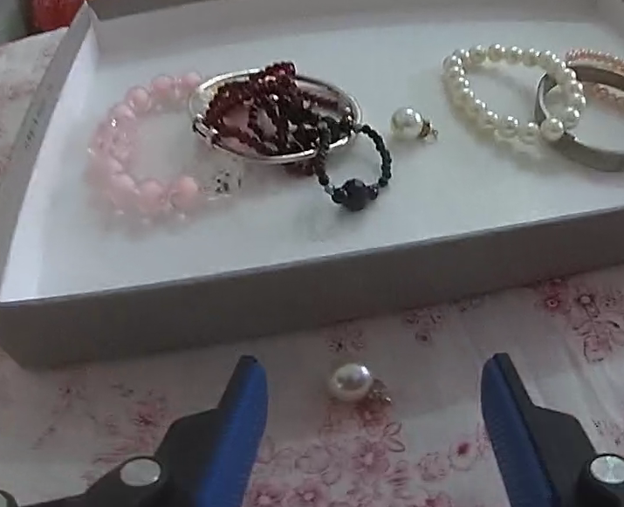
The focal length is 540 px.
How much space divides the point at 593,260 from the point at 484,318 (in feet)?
0.138

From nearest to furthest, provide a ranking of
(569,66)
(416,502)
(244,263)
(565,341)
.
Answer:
(416,502) → (565,341) → (244,263) → (569,66)

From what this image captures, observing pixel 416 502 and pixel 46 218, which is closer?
pixel 416 502

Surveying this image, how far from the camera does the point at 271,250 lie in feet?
0.589

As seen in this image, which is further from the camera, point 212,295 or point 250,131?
point 250,131

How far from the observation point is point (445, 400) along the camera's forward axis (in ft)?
0.468

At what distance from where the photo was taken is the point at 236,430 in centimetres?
9.6

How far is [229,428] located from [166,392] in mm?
63

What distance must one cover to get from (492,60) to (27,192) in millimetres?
217

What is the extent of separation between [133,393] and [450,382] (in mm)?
93

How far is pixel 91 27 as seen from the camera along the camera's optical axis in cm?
26.3

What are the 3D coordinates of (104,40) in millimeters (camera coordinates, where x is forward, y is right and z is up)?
(270, -120, 118)

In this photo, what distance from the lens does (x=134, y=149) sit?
21.3cm

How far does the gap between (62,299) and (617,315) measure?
0.546 ft

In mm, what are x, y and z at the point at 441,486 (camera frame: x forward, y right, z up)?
(127, 32, -61)

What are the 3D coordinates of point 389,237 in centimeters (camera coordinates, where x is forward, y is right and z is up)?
(18.1, 2.6, 0.5)

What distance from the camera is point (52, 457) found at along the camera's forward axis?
137 millimetres

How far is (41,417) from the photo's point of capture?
0.145 metres

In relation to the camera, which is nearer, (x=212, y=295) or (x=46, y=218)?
(x=212, y=295)

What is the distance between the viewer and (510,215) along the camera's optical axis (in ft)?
0.603

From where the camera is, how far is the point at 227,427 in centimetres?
9.4

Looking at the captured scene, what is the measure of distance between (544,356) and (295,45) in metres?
0.199

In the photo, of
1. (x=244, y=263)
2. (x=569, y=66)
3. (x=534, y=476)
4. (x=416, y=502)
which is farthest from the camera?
(x=569, y=66)
